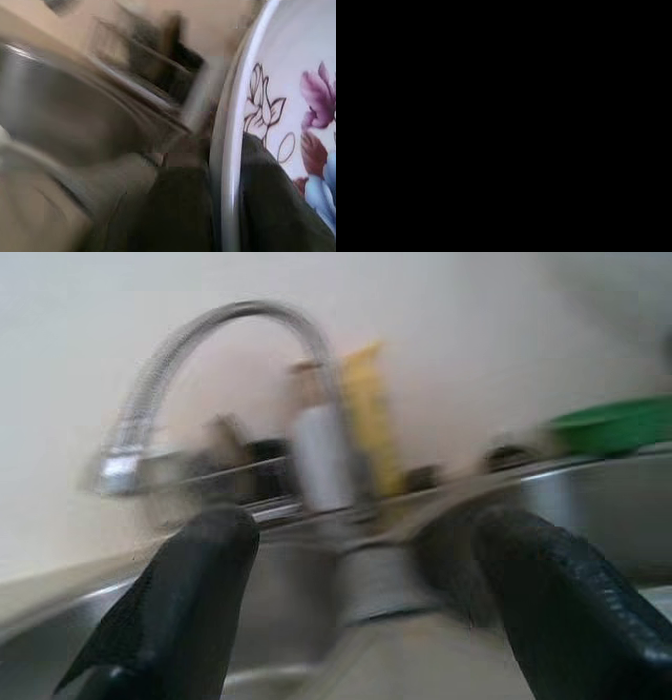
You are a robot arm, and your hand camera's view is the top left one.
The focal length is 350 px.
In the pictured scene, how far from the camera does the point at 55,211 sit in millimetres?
247

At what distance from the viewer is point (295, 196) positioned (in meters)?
0.064

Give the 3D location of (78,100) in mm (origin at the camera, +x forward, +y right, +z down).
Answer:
(567, -142, -41)

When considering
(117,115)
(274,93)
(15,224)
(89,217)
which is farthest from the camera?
(117,115)

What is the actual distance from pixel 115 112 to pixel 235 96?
0.468 metres

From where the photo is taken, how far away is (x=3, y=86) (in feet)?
1.866

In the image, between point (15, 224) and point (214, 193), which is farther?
point (15, 224)

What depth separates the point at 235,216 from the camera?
0.223 feet

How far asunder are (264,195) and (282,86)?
2.91 inches

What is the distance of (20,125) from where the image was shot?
0.574m

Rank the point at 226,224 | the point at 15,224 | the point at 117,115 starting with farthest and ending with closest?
1. the point at 117,115
2. the point at 15,224
3. the point at 226,224

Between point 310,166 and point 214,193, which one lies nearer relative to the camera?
point 214,193

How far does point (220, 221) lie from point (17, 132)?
563 mm

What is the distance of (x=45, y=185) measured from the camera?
27.0 cm

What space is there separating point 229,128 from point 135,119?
44.2 cm

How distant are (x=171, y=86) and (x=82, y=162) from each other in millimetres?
182

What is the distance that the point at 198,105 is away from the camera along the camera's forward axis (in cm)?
51.7

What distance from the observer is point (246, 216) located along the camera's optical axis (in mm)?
65

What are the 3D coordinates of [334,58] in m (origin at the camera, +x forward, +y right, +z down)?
(0.144, 0.069, -0.028)

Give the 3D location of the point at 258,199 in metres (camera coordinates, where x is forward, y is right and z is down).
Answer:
(0.064, 0.017, 0.014)

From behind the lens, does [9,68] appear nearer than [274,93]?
No

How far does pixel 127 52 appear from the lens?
0.584 meters

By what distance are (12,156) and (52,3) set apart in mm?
268
